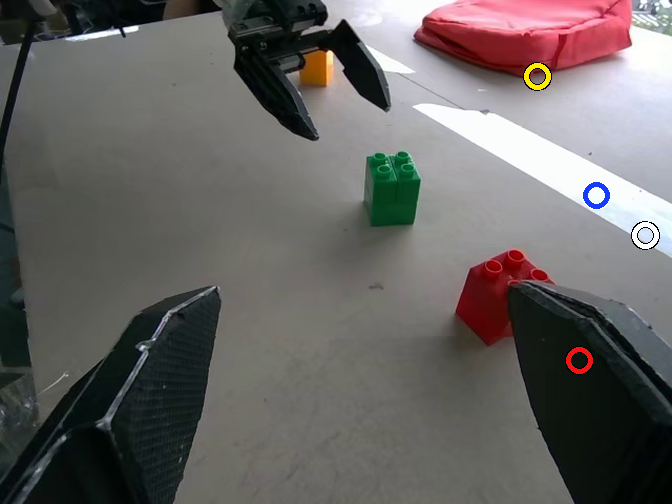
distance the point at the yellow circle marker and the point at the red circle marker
51.2 cm
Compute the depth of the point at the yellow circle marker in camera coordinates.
48.2 cm
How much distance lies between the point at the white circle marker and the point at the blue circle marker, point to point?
4.8 cm
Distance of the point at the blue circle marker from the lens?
31.6 cm
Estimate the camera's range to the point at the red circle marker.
7.1 cm
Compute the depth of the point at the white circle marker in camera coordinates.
28.3 cm
